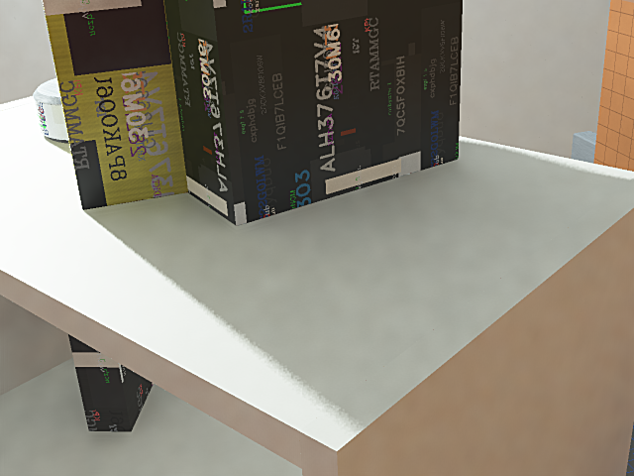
farthest of point (243, 357) and point (411, 153) - Point (411, 153).
farthest of point (19, 447) and point (203, 111) - Point (19, 447).
farthest of point (261, 157) and point (457, 395) - Point (261, 157).
sensor-to-point (200, 167) distance - 18.4 inches.
